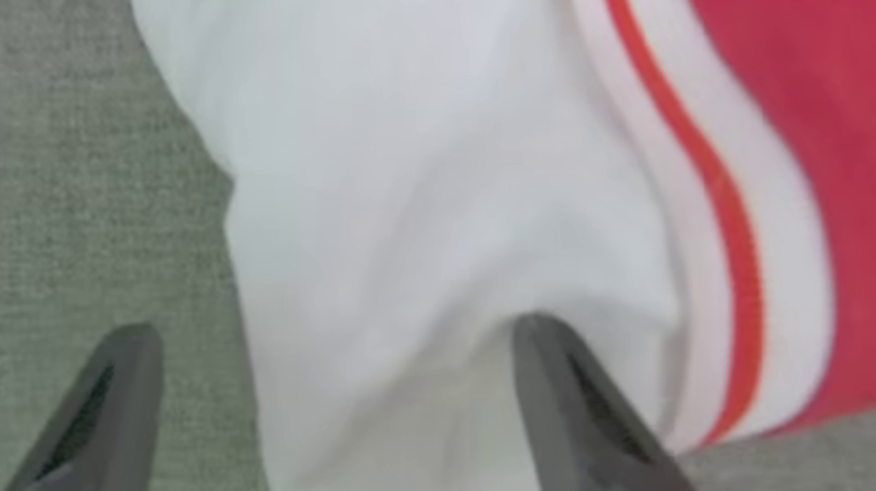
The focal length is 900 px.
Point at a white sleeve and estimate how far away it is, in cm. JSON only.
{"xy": [369, 127], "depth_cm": 13.4}
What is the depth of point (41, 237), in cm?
14.3
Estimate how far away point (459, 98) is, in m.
0.134
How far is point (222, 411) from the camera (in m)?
0.148
